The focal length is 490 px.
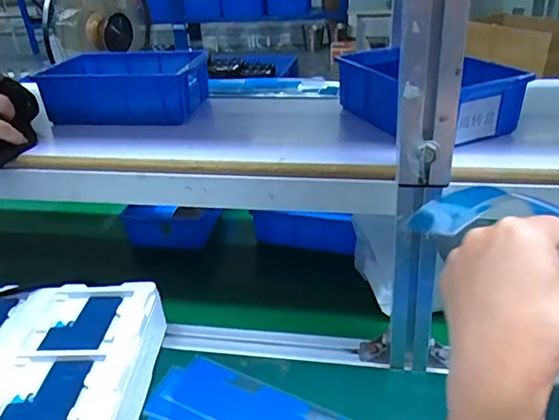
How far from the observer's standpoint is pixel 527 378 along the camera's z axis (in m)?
0.235

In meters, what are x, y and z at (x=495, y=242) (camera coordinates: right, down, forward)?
(0.118, 0.018, 0.269)

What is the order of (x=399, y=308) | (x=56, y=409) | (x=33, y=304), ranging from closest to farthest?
(x=56, y=409) < (x=399, y=308) < (x=33, y=304)

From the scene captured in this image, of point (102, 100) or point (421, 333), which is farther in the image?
point (102, 100)

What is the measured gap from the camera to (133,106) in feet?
2.004

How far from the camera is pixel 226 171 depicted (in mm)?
511

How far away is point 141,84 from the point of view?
0.592m

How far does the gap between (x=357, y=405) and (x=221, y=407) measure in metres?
0.141

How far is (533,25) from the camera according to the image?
2.295m

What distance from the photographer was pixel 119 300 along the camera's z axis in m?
0.591

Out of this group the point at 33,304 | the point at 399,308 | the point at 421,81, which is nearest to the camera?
the point at 421,81

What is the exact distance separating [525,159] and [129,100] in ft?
1.475

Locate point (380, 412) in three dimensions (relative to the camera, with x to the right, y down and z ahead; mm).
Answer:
(102, 205, 497)

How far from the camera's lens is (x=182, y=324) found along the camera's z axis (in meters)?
0.629

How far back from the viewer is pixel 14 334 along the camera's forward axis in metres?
0.542

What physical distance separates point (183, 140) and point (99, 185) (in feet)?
0.492

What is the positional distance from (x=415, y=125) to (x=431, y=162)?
0.031 meters

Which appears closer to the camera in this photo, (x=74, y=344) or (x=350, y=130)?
(x=74, y=344)

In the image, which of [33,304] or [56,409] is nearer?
[56,409]

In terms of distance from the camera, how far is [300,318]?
63.4 centimetres

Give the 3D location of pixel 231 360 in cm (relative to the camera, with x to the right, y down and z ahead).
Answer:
(-5.5, 17.5, 57.2)

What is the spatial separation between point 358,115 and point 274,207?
0.566 ft

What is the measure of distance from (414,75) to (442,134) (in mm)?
51
